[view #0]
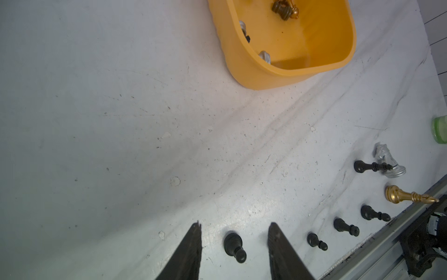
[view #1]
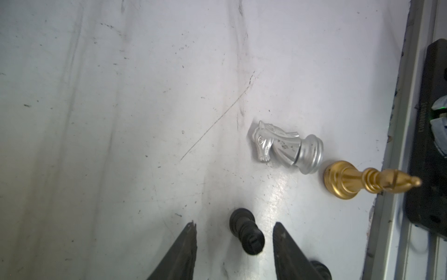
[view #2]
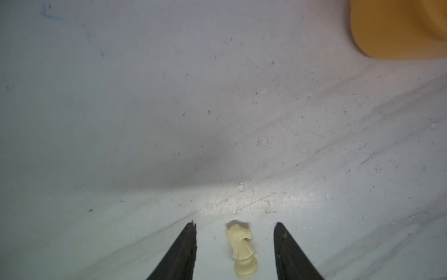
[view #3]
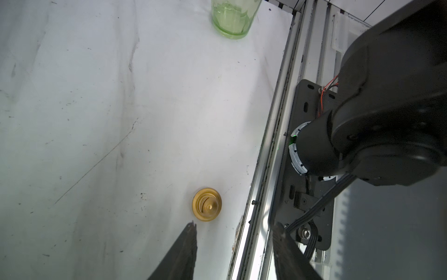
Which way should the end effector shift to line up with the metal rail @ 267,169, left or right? Pretty sure it's right.
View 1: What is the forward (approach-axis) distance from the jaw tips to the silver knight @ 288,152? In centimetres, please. Around 3.5 cm forward.
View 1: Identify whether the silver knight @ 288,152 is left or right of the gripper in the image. I'd say right.
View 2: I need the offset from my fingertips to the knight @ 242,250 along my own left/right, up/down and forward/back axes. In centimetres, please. About 1.2 cm to the right, 7.3 cm down and 3.0 cm forward.
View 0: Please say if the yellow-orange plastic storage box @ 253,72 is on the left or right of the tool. Right, as far as I can tell.
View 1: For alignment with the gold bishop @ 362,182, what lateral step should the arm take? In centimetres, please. Roughly 8.9 cm to the right.
